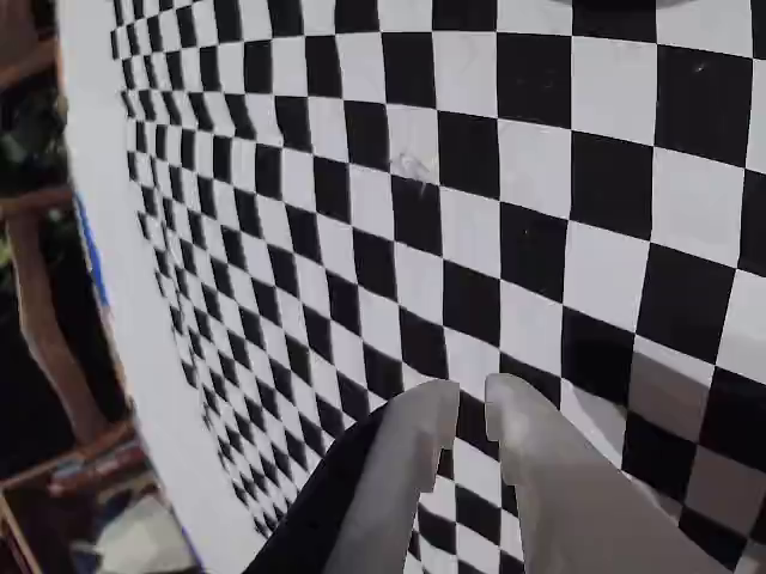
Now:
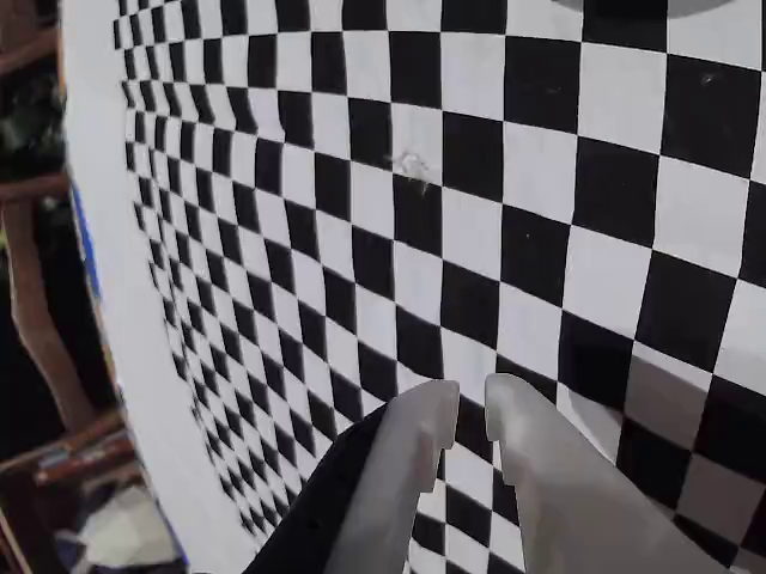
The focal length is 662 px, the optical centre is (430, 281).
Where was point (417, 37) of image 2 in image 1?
[409, 38]
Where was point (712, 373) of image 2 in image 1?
[714, 365]
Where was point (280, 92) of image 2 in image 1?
[277, 97]
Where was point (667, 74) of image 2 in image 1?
[658, 65]
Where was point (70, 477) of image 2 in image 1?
[84, 488]
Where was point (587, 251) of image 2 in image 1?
[585, 246]
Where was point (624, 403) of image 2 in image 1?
[627, 398]
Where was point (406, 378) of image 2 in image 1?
[412, 379]
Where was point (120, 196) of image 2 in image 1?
[124, 206]
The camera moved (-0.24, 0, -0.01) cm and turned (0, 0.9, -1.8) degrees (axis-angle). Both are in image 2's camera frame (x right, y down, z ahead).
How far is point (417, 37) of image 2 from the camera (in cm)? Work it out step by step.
Match in image 1: (409, 38)
Lens distortion: too large to triangulate
Depth by eye: about 15.6 cm
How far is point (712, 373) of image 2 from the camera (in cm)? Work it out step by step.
Match in image 1: (714, 365)
Lens distortion: too large to triangulate
Depth by eye: about 12.3 cm
